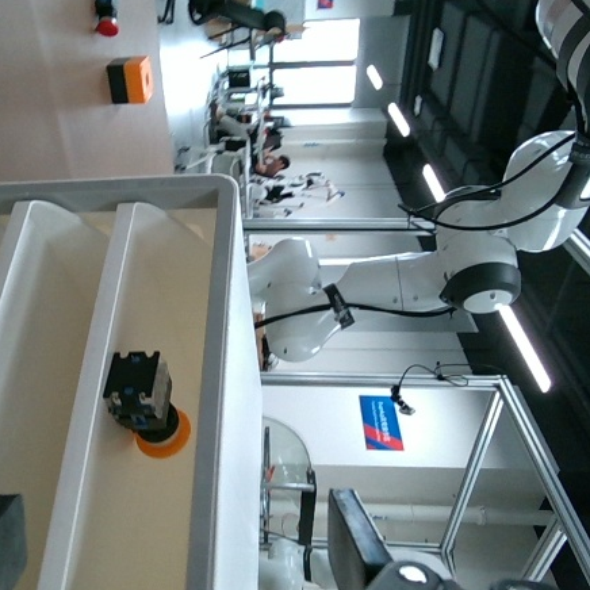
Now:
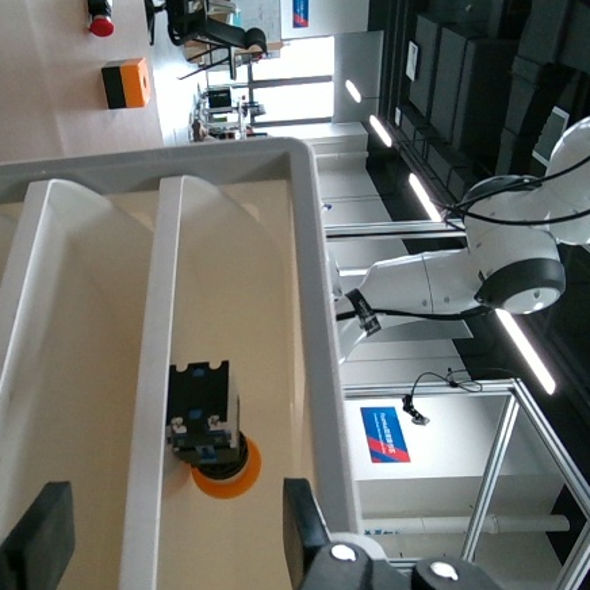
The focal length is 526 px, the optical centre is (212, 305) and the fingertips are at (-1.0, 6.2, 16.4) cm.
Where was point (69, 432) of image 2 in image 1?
[39, 398]
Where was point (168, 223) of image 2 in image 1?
[119, 243]
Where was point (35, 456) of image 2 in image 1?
[11, 412]
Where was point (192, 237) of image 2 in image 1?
[147, 248]
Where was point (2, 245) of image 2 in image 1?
out of view
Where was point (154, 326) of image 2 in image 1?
[98, 324]
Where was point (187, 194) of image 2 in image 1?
[138, 217]
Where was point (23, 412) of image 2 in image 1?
[2, 380]
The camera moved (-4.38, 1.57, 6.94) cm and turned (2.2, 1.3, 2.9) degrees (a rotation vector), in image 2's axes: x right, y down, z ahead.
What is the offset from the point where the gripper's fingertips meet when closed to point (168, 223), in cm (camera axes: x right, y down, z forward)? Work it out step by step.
Same point in image 1: (119, 243)
Lens distortion: small
Corrected for the turn = (119, 243) rotated by (-2.2, -1.3, -2.9) degrees = (104, 268)
Parallax in x = 104 - 168 = -64 px
Pixels from centre = 104 - 212 = -108 px
Depth = (focal length · move right - pixels from centre · move ahead) / parallax = (526 · (-4.38) - (-108) · 6.94) / (-64) = (-2303.88 - (-749.52)) / (-64) = -1554.36 / (-64) = 24.3 cm
Right of the camera = (x - centre x) · depth / focal length = (168 - 212) · 24.3 / 526 = -2.0 cm
Down from the camera = (y - centre y) · depth / focal length = (223 - 305) · 24.3 / 526 = -3.8 cm
Offset = (right, down, depth) - fingertips = (-2.0, -3.8, 24.3) - (-1.0, 6.2, 16.4) = (-1.0, -10.0, 7.9) cm
Would the fingertips close on that exact spot? no
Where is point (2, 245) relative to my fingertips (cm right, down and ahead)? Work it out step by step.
Same point in image 1: out of view, so can't triangulate
Depth by eye ≈ 29.8 cm
Right of the camera = (x - centre x) · depth / focal length = (2 - 212) · 29.8 / 526 = -11.9 cm
Down from the camera = (y - centre y) · depth / focal length = (245 - 305) · 29.8 / 526 = -3.4 cm
Offset = (right, down, depth) - fingertips = (-11.9, -3.4, 29.8) - (-1.0, 6.2, 16.4) = (-10.9, -9.6, 13.4) cm
Would the fingertips close on that exact spot? no
